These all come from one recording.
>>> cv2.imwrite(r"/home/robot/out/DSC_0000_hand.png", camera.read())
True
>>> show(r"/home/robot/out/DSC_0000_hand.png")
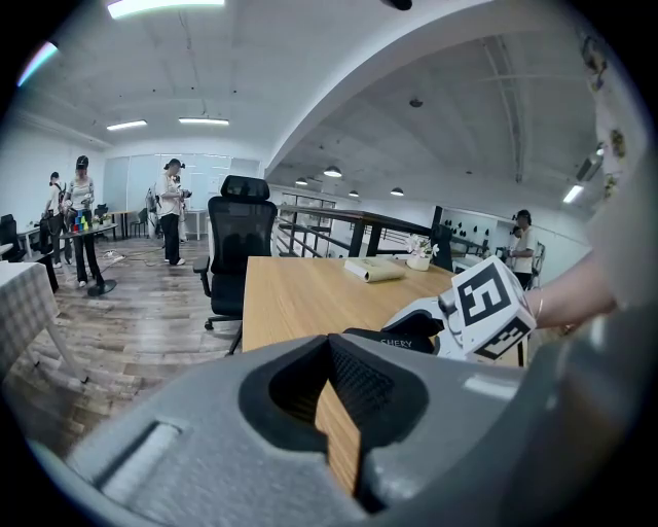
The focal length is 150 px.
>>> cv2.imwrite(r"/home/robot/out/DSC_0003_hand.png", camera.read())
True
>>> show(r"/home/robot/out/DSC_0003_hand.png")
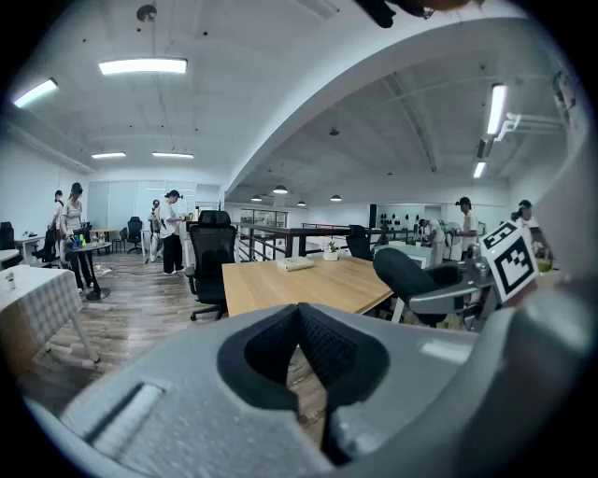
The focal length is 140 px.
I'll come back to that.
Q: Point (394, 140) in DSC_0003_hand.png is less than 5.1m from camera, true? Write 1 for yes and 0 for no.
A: 1
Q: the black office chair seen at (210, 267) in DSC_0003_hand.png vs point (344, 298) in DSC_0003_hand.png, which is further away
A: the black office chair seen at (210, 267) in DSC_0003_hand.png
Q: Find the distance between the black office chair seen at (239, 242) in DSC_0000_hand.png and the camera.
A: 1.078m
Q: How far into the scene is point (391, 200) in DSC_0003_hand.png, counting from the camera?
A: 5.359m
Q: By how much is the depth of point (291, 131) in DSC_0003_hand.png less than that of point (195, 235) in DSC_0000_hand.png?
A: 2.162m
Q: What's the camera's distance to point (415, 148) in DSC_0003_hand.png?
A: 3.172m
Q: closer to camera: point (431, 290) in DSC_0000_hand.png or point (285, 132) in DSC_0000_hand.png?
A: point (431, 290) in DSC_0000_hand.png
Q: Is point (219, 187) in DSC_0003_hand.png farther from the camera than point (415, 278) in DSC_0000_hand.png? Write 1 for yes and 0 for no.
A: 1
